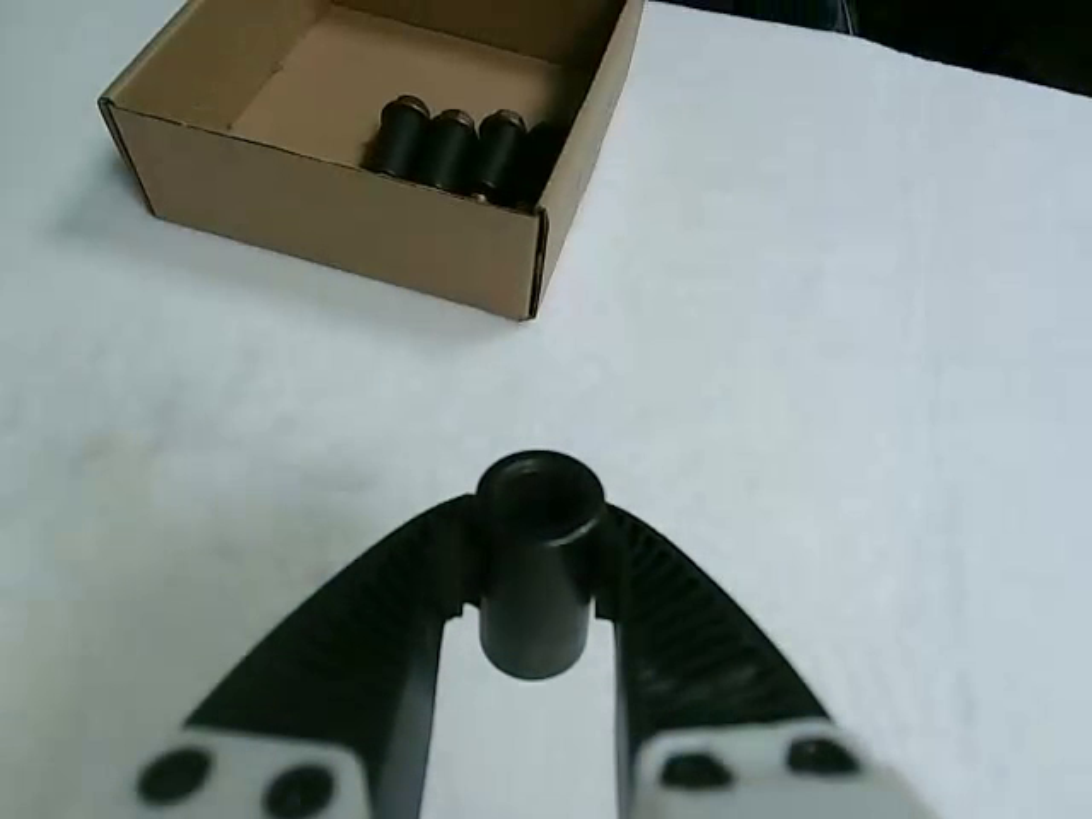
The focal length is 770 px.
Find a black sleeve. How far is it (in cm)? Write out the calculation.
Pixel: (538, 587)
Edges: (484, 565), (593, 567)
Apparent size = √((593 - 484)² + (567 - 565)²) = 109 px
Physical size ≈ 1.7 cm
Distance = focal length · physical size / apparent size = 770 · 1.7 / 109 = 12.0 cm
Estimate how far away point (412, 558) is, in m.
0.113
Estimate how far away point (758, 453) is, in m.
0.261
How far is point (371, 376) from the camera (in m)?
0.261
